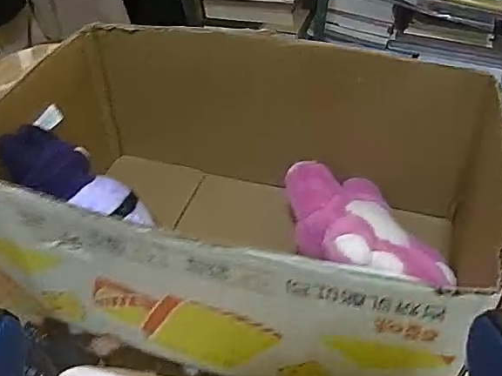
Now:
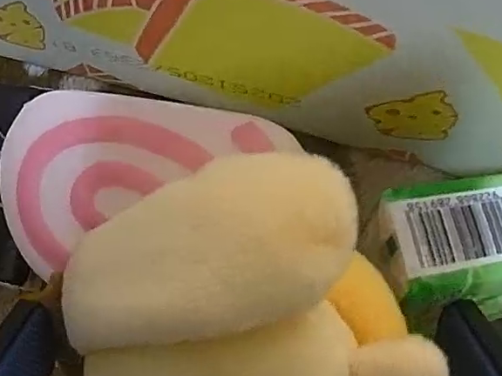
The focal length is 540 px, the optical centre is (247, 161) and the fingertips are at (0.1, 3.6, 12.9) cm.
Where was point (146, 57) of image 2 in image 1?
[148, 334]
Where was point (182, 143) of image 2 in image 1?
out of view
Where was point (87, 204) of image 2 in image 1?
out of view
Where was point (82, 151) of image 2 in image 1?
out of view
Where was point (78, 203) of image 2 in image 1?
out of view
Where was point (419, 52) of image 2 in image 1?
[296, 341]
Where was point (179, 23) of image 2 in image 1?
[166, 320]
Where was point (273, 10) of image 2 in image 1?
[215, 319]
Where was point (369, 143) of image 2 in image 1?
out of view
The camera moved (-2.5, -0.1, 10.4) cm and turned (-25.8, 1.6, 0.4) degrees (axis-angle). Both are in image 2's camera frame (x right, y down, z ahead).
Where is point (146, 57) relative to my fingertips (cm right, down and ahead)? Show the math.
Same point in image 1: (148, 334)
Lens distortion: too large to triangulate
Depth ≈ 15.5 cm
Right of the camera = (x - centre x) × depth / focal length = (146 - 247) × 15.5 / 540 = -2.9 cm
Down from the camera = (y - centre y) × depth / focal length = (57 - 161) × 15.5 / 540 = -3.0 cm
Offset = (right, down, depth) - fingertips = (-2.9, -3.0, 15.5) - (0.1, 3.6, 12.9) = (-3.0, -6.6, 2.6) cm
Between the fingers? no
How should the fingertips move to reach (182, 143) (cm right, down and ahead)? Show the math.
Same point in image 1: out of view, so can't triangulate
Depth ≈ 12.2 cm
Right of the camera = (x - centre x) × depth / focal length = (182 - 247) × 12.2 / 540 = -1.5 cm
Down from the camera = (y - centre y) × depth / focal length = (143 - 161) × 12.2 / 540 = -0.4 cm
Offset = (right, down, depth) - fingertips = (-1.5, -0.4, 12.2) - (0.1, 3.6, 12.9) = (-1.6, -4.0, -0.7) cm
Between the fingers? no
